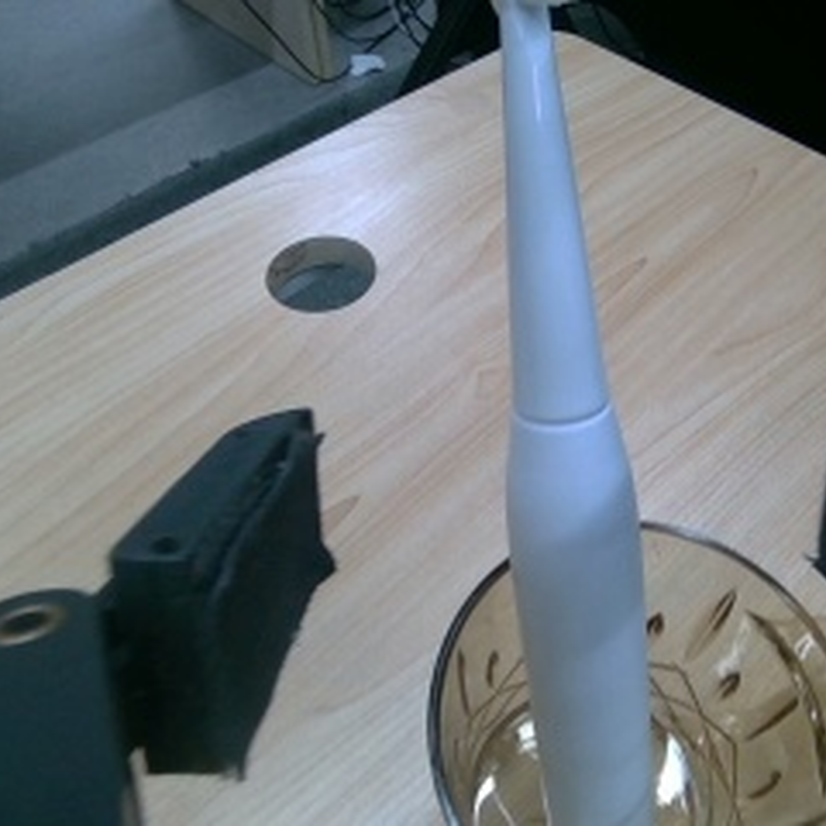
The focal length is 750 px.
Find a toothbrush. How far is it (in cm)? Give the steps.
Pixel: (576, 552)
Endpoints: (509, 418), (615, 409)
Size in the image = √((615 - 509)² + (418 - 409)²) = 106 px
Physical size ≈ 1.7 cm
Distance from the camera = focal length · physical size / size in the image = 750 · 1.7 / 106 = 12.0 cm
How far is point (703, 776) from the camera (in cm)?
20.0
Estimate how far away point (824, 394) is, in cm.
30.4
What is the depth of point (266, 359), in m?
0.309
